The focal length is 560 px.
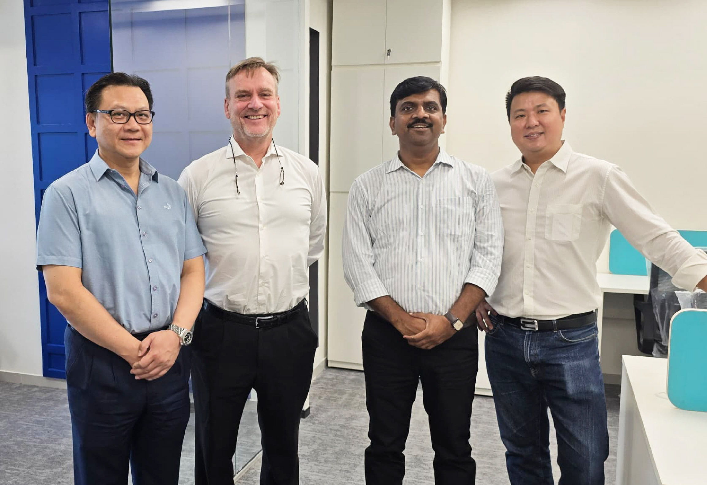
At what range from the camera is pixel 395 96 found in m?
1.99

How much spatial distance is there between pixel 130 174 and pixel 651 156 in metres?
3.31

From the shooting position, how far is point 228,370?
1.89m

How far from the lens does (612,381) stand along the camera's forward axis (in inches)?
153

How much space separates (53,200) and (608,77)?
343 centimetres

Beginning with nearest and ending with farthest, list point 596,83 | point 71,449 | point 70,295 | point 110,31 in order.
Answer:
1. point 70,295
2. point 110,31
3. point 71,449
4. point 596,83

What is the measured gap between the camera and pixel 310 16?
11.6 ft

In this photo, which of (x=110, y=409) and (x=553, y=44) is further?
(x=553, y=44)

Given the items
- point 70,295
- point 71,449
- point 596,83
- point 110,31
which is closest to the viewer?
point 70,295

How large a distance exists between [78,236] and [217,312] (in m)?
0.56

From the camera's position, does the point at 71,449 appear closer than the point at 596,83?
Yes

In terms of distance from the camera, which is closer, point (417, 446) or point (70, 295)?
point (70, 295)

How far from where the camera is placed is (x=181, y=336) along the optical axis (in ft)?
5.44

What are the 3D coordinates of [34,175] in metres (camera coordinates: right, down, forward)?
(-2.06, -0.43, 3.61)

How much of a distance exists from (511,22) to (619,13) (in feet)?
2.21

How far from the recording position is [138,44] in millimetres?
2000

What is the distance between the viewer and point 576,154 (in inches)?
76.0

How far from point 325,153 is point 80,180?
95.3 inches

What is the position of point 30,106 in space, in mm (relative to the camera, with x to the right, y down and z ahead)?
(-2061, -869, 3570)

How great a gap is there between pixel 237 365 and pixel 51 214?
76 cm

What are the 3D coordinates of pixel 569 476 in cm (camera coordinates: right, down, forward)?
(72, 78, 186)

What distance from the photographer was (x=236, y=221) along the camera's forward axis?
192 cm

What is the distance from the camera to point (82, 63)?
11.4 feet
